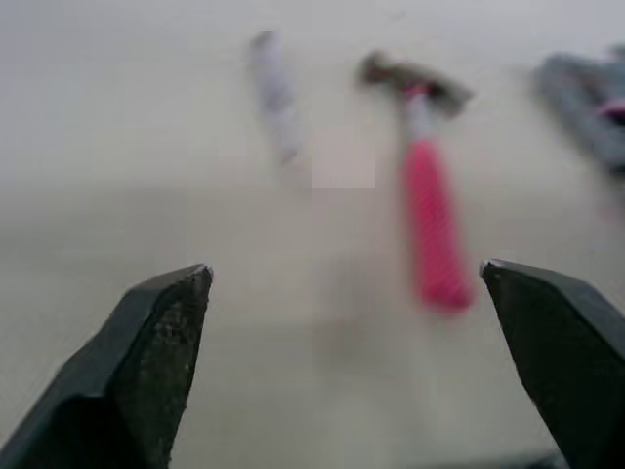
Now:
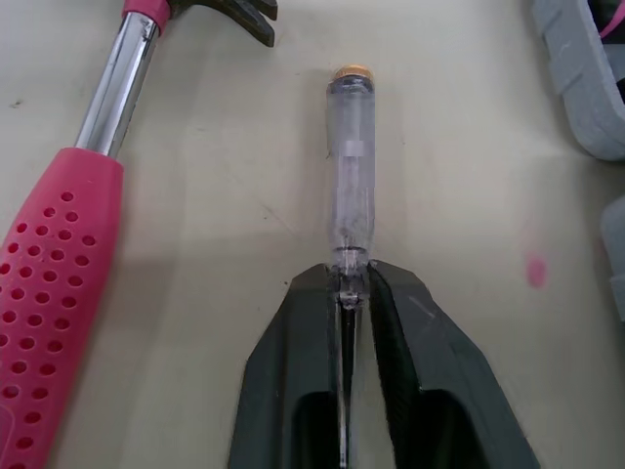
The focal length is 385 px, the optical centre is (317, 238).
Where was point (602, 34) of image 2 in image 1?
[582, 116]
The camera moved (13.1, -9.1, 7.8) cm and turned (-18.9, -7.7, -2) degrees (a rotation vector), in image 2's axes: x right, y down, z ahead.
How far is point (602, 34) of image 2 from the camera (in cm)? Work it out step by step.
In image 1: (582, 116)
Lens distortion: small
Without the rotation = (582, 116) rotated by (18.9, 7.7, 2) degrees = (741, -62)
Disparity in x = 741 − 602 = 139 px
Pixels from centre = 741 − 317 = 424 px
Depth = (focal length × move right − pixels from centre × move ahead) ÷ disparity = (385 × 13.1 − 424 × 7.8) ÷ 139 = (5043.5 − 3307.2) ÷ 139 = 1736.3 ÷ 139 = 12.5 cm
